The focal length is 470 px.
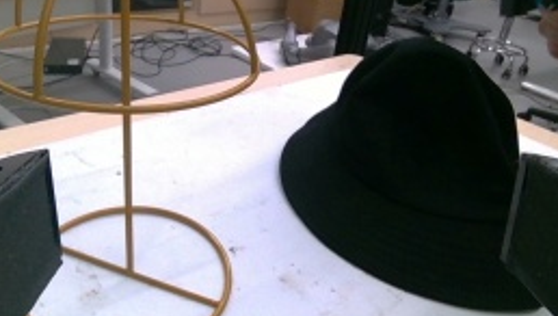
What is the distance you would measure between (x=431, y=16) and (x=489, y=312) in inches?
147.16

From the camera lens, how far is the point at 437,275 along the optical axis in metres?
0.396

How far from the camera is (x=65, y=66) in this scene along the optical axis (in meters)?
2.215

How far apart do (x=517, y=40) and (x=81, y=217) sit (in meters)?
4.168

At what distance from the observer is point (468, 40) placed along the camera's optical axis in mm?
3663

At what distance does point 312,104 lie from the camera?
68.6 centimetres

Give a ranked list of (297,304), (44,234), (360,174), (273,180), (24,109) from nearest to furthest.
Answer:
(44,234) → (297,304) → (360,174) → (273,180) → (24,109)

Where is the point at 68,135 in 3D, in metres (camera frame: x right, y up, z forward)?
(-0.252, 0.027, 0.539)

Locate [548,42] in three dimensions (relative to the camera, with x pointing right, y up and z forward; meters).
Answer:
(0.227, 0.099, 0.417)

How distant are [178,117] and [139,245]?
0.796ft

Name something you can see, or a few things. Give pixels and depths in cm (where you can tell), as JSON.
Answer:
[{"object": "hat", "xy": [424, 154], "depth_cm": 42.8}, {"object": "stand", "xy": [124, 113]}]

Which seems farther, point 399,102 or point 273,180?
point 273,180

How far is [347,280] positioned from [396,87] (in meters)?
0.173

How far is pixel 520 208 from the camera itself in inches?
3.89

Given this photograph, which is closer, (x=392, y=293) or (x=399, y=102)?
(x=392, y=293)

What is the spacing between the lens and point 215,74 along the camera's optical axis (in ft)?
8.200

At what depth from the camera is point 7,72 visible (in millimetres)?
2144

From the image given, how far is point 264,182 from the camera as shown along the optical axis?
1.626ft
